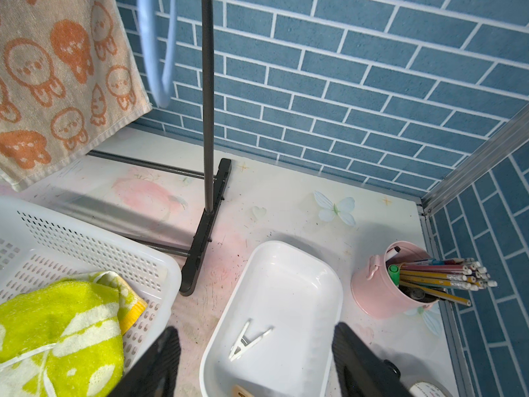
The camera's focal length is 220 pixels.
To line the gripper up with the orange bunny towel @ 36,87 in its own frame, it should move 27.2 cm to the left and 8.7 cm up.
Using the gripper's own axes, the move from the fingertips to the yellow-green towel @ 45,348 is 27.9 cm to the left, 20.6 cm down and 12.3 cm forward.
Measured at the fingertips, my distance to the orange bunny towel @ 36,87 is 37.8 cm.
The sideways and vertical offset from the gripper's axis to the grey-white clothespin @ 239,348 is 2.0 cm to the left and 26.4 cm down.
